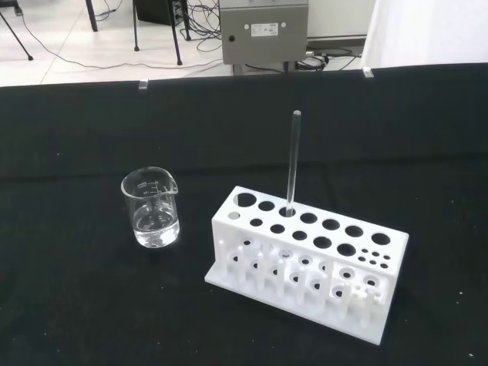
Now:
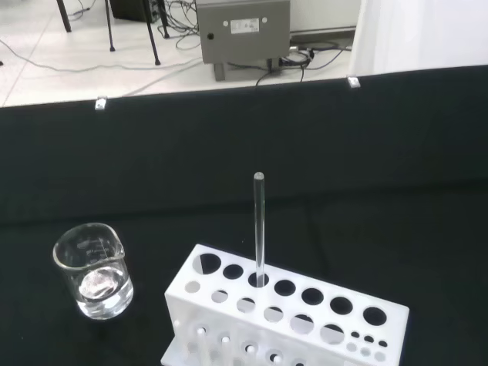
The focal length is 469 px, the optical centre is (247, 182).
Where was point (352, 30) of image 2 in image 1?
[364, 37]
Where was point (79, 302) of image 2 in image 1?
[136, 231]
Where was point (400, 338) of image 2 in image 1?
[400, 254]
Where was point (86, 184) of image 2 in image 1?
[135, 147]
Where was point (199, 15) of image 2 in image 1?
[222, 18]
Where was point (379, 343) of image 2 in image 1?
[384, 256]
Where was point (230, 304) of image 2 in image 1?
[265, 228]
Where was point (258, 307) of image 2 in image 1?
[287, 231]
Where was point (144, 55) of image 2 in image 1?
[167, 55]
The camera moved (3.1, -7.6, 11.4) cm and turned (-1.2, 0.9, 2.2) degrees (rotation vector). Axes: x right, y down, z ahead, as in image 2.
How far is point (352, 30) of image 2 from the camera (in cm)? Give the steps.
Same point in image 1: (364, 37)
Lens distortion: small
With the camera's turn undone = (364, 37) rotated by (1.2, -0.9, -2.2) degrees = (351, 22)
Disparity in y = 22 - 30 = -8 px, too small to triangulate
Depth ~ 269.7 cm
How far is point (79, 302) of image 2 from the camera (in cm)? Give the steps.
Same point in image 1: (136, 231)
Lens distortion: small
With the camera's turn undone = (136, 231) rotated by (1.2, -0.9, -2.2) degrees = (130, 226)
Disparity in y = 226 - 302 = -76 px
Pixels from centre = 226 - 182 = 44 px
Depth = (focal length * move down - pixels from centre * move ahead) / disparity = (469 * (-7.6) - 44 * 11.4) / (-76) = (-3564.4 - 501.6) / (-76) = -4066 / (-76) = 53.5 cm
